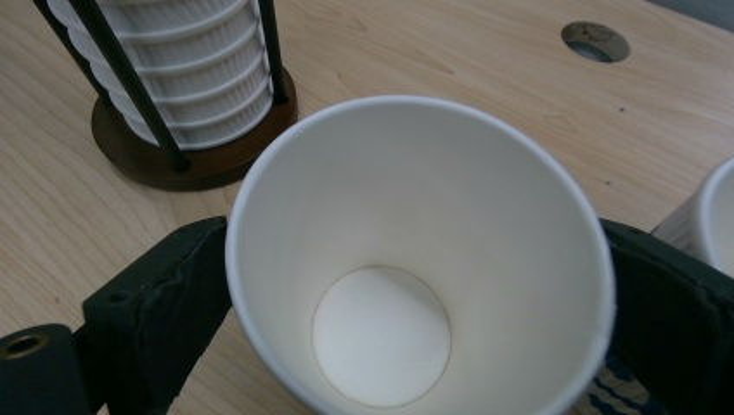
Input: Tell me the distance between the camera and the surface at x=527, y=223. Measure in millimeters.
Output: about 87mm
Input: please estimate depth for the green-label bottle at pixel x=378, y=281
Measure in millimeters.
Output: I don't see any green-label bottle in this image.
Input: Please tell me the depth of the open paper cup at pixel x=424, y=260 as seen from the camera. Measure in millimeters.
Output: about 126mm
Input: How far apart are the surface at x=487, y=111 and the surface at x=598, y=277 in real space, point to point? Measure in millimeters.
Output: about 177mm
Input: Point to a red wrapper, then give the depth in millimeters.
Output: This photo doesn't show any red wrapper.
